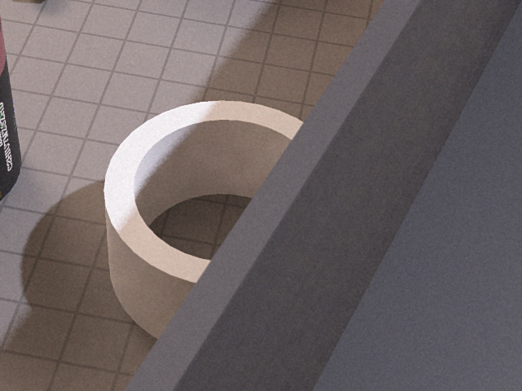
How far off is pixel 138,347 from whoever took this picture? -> Its depth is about 454 mm.
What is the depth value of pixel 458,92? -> Roughly 510 mm from the viewpoint.
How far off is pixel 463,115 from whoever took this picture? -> Around 549 mm.
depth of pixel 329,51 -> Looks like 578 mm.
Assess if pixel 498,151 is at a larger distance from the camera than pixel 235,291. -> yes
